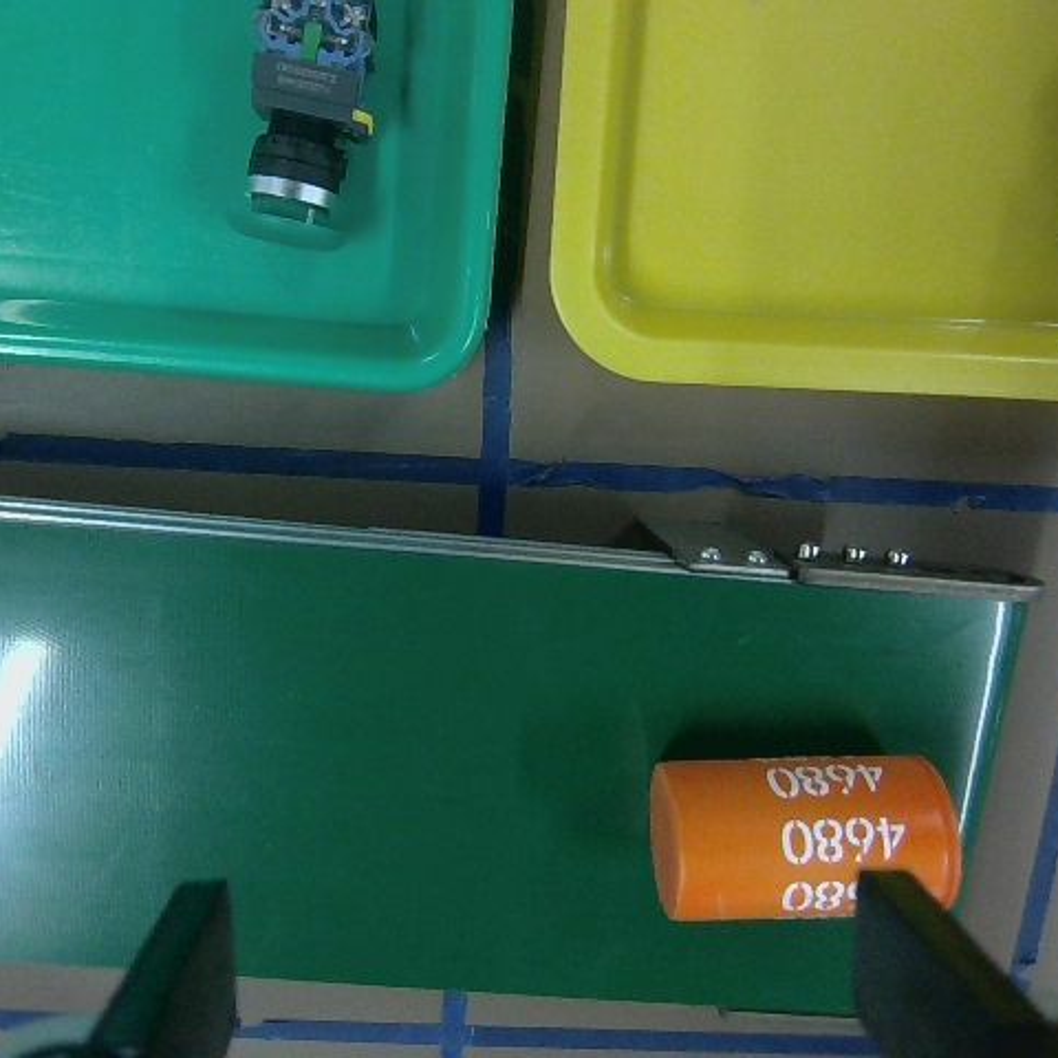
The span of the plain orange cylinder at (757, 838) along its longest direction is eight centimetres.
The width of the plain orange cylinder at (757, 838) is four centimetres.
